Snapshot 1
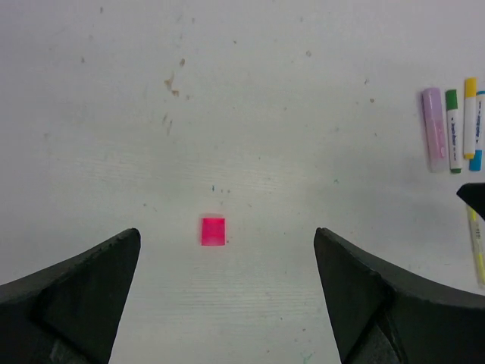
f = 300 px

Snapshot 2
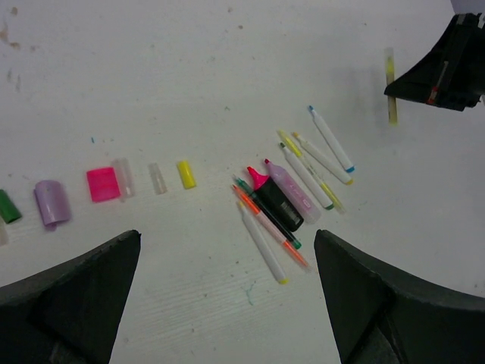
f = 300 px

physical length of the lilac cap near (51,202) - 4.1 cm
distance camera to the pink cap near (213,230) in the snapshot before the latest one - 32.7 cm
